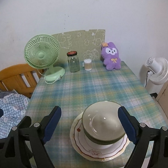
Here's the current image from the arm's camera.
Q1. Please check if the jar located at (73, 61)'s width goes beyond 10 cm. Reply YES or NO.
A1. NO.

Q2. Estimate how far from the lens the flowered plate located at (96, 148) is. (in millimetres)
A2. 215 mm.

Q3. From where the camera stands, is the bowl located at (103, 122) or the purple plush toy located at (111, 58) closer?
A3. The bowl.

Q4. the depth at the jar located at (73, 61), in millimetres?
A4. 539 mm.

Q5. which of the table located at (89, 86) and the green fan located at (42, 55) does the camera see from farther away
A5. The table.

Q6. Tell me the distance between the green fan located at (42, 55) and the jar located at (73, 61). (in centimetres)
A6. 21.5 cm.

